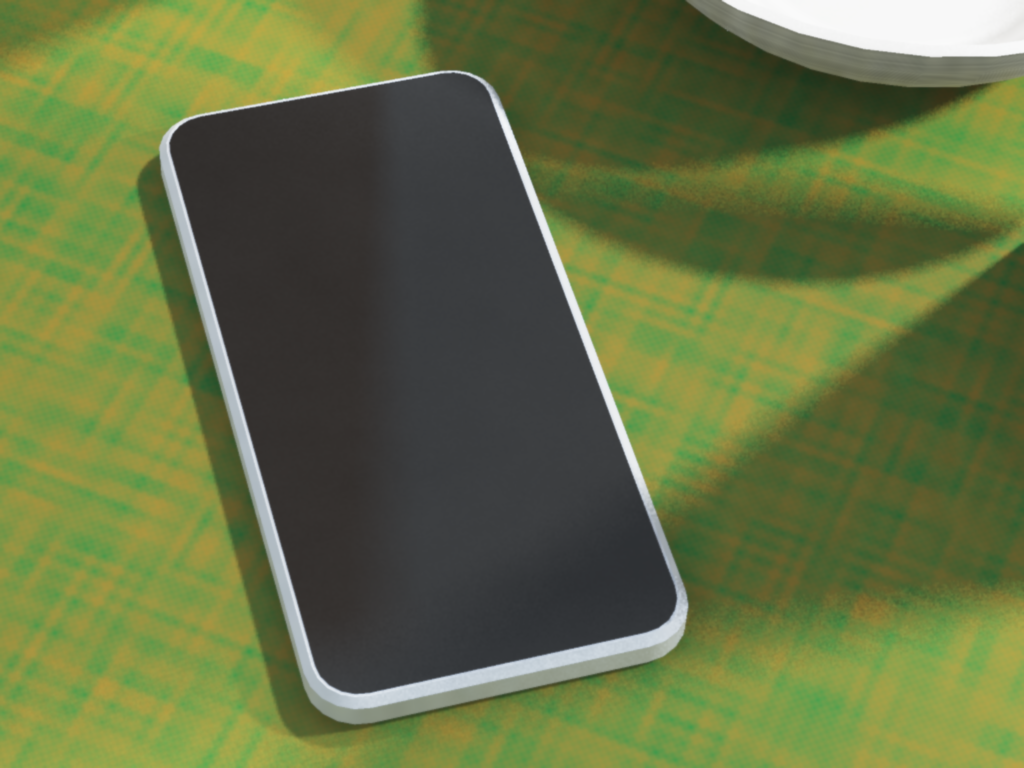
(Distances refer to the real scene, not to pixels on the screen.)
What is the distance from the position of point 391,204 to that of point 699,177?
0.213 feet

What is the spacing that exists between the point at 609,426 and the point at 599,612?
0.137ft

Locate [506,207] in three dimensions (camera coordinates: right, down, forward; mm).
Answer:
(-1, -35, 592)

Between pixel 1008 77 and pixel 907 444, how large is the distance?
3.16 inches

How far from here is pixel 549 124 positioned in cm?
61.8

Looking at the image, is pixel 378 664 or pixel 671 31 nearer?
pixel 378 664

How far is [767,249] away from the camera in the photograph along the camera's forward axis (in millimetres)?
598

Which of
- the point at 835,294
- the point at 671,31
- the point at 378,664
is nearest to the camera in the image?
the point at 378,664

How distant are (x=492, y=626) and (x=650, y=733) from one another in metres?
0.034

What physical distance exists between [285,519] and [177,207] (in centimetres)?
8.0

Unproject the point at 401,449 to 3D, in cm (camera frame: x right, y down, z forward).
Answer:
(-2.0, 1.2, 55.4)

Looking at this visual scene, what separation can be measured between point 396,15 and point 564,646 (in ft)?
0.550

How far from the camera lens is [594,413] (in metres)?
0.561

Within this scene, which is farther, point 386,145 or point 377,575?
point 386,145

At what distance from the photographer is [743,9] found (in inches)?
22.87

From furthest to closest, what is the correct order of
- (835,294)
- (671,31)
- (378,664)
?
(671,31)
(835,294)
(378,664)

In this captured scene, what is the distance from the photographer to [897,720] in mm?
531

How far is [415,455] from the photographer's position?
55.4cm

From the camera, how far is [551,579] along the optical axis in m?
0.537

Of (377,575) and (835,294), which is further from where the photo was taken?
(835,294)

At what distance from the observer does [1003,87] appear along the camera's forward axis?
62.8cm

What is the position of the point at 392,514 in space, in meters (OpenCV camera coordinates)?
(-0.022, 0.024, 0.545)

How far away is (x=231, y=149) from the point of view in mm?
599
